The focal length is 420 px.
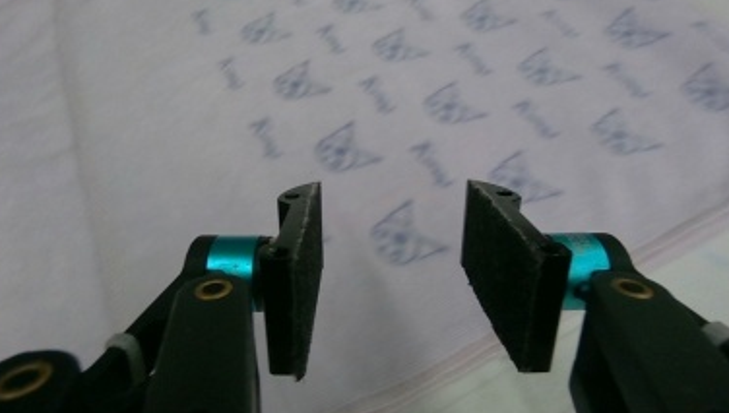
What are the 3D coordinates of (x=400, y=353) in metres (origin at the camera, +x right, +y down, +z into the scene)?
(0.013, 0.053, 0.154)

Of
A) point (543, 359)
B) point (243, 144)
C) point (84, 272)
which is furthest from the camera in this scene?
point (243, 144)

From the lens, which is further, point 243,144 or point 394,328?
point 243,144

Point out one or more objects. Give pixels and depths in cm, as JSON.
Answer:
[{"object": "towel", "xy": [231, 95], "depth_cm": 22.4}]

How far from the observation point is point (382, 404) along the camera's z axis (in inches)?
5.70

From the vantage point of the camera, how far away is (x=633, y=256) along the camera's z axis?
0.575 feet

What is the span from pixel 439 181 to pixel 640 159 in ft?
0.320

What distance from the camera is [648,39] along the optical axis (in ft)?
0.822

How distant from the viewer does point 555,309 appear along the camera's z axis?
7.5 cm

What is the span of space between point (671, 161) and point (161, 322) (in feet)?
0.741

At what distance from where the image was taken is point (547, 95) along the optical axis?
0.224m

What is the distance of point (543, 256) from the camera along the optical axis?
0.241 ft

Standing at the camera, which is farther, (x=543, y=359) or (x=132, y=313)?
(x=132, y=313)

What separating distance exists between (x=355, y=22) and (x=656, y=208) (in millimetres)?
189

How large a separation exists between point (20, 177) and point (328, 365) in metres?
0.175

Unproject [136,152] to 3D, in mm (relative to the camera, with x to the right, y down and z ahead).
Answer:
(-113, -27, 204)

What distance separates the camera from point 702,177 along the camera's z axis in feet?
0.649

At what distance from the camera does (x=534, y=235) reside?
0.264 feet
